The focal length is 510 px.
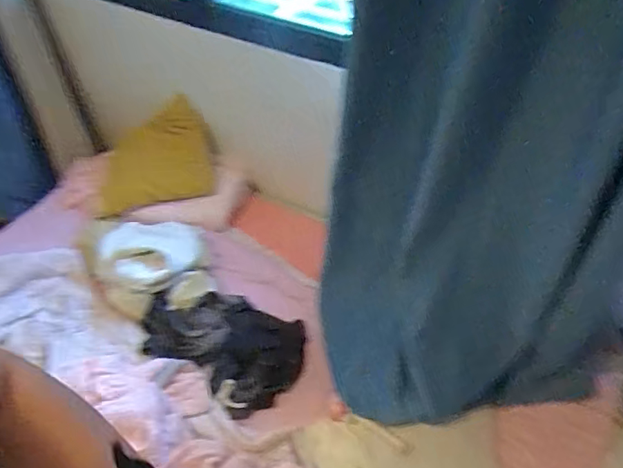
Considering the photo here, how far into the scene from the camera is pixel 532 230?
42.17 inches

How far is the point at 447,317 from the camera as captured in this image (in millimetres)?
1178

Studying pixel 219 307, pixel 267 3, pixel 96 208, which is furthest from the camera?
pixel 96 208

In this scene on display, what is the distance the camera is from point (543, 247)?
1.067 m

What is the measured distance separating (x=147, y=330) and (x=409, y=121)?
91.7cm

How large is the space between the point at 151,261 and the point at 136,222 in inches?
9.54

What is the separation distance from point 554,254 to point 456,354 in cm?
31.4

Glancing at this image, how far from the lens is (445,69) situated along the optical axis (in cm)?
97.0

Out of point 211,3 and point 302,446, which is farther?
point 211,3

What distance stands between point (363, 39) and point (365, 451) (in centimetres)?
91.2

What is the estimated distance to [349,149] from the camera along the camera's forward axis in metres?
1.224

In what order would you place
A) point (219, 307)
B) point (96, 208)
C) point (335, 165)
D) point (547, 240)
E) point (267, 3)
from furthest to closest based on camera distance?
point (96, 208) → point (267, 3) → point (219, 307) → point (335, 165) → point (547, 240)

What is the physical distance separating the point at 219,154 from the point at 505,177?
1.242 meters

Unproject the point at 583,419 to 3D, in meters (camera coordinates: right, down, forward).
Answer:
(0.676, 0.459, 1.270)

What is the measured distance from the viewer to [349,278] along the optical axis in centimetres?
134.6

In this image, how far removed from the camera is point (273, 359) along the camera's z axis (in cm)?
141.0

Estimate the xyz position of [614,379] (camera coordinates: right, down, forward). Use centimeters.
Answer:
(78.5, 37.8, 132.5)

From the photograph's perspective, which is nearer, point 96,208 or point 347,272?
point 347,272

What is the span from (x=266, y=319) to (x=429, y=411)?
524 mm

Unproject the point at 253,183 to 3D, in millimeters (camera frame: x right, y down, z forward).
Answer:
(-203, -176, 1786)

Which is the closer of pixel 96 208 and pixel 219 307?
pixel 219 307

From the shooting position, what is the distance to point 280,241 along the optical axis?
6.025ft

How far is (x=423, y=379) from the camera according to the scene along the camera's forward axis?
3.972 feet
